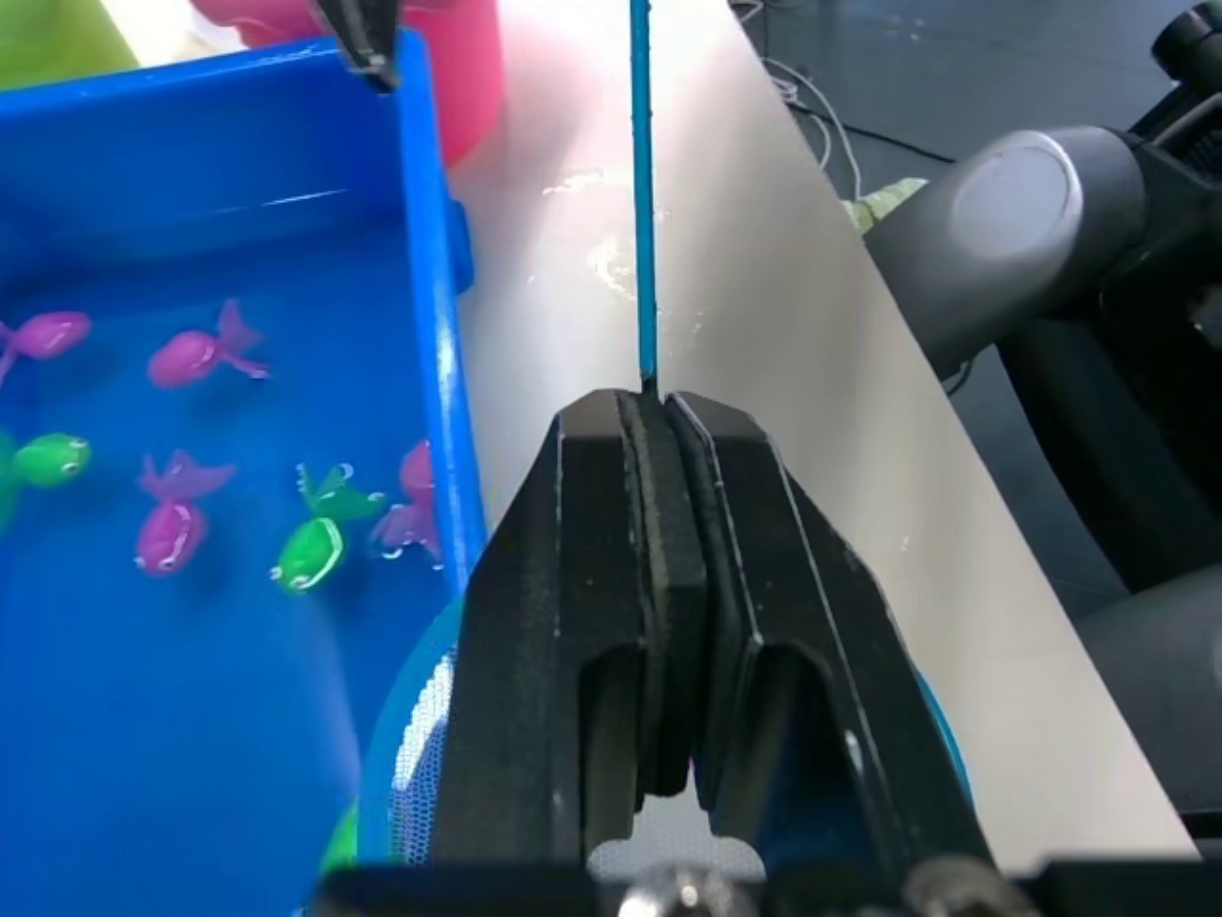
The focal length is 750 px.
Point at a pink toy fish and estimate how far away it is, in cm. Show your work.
Pixel: (176, 526)
Edge pixels: (155, 575), (191, 459)
Size in the image = √((191 − 155)² + (575 − 459)²) = 121 px
Physical size ≈ 4.1 cm
Distance = focal length × physical size / size in the image = 750 × 4.1 / 121 = 25.4 cm
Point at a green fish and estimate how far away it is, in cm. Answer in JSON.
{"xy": [316, 549], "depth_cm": 23.4}
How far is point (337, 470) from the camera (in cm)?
25.3
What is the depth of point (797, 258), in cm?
33.1
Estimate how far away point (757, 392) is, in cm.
30.0
